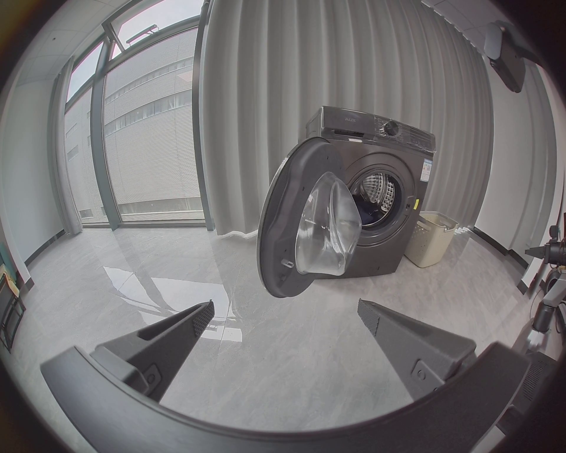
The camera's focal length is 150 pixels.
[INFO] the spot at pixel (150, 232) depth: 1293 mm.
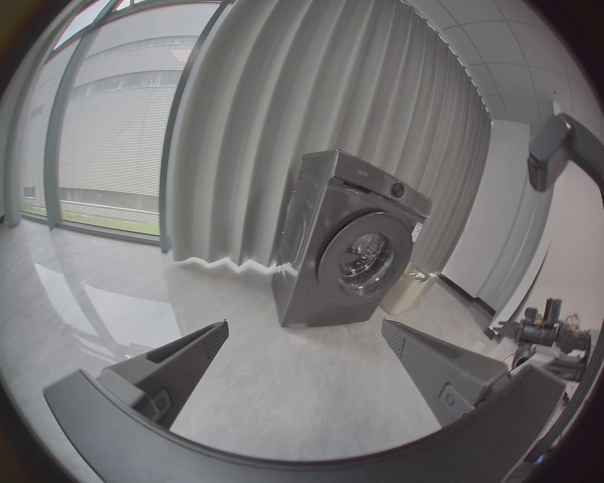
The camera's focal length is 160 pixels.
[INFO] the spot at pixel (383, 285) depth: 817 mm.
